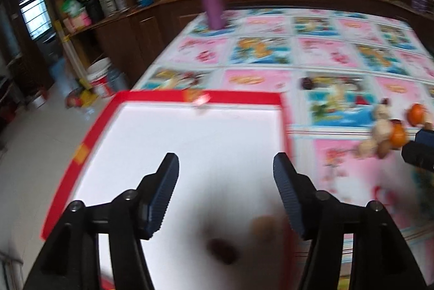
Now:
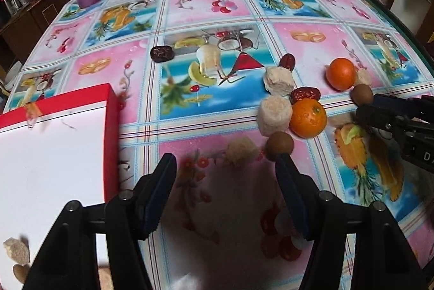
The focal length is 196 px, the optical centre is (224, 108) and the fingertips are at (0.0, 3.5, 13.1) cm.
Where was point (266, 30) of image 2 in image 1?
[371, 81]
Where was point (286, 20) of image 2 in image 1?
[381, 75]
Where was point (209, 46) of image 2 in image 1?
[337, 85]
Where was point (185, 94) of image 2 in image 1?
[325, 113]
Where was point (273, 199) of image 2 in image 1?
[380, 181]
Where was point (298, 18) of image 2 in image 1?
[389, 74]
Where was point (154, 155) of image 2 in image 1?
[311, 145]
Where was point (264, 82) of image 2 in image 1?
[372, 114]
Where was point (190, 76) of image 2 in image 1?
[328, 103]
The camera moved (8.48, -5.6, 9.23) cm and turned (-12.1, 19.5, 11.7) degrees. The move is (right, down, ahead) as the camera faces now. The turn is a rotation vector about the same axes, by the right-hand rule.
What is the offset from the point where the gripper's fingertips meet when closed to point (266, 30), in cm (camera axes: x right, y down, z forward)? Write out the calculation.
Match in image 1: (371, 81)
Lens distortion: too large to triangulate
Depth ≈ 23.8 cm
Right of the camera ≈ 5.5 cm
Down from the camera ≈ -10.1 cm
Offset = (right, down, depth) − fingertips = (5.5, -10.1, 23.8) − (0.0, 3.5, 13.1) = (5.5, -13.6, 10.7) cm
Would closing now pinch that exact spot? no
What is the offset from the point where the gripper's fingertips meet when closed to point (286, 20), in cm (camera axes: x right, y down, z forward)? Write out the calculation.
Match in image 1: (381, 75)
Lens distortion: too large to triangulate
Depth ≈ 25.3 cm
Right of the camera ≈ 8.9 cm
Down from the camera ≈ -12.6 cm
Offset = (right, down, depth) − fingertips = (8.9, -12.6, 25.3) − (0.0, 3.5, 13.1) = (8.9, -16.1, 12.2) cm
Would closing now pinch that exact spot? no
